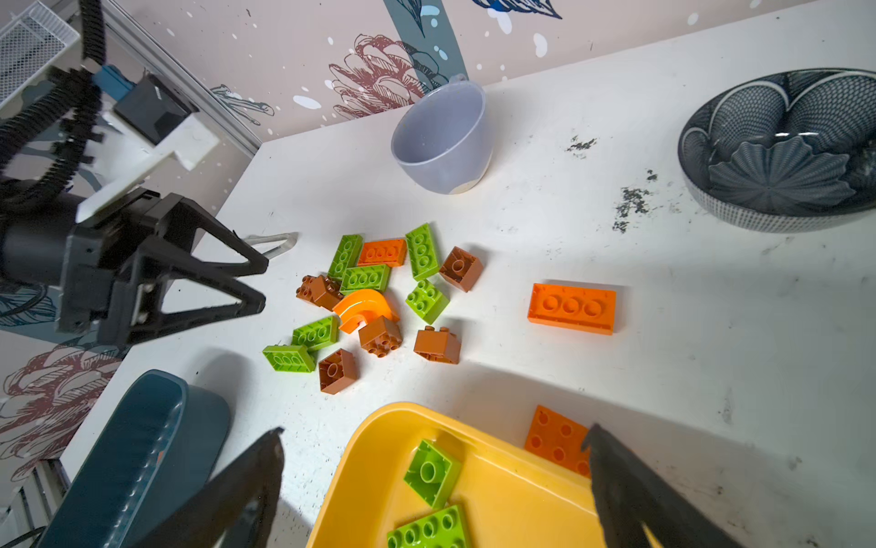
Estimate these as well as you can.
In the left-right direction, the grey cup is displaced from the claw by 1.2 centimeters right.
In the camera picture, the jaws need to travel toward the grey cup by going up.
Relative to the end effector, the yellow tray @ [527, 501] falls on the right.
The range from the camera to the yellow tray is 21.4 centimeters.
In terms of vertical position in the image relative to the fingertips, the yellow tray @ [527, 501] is further down.
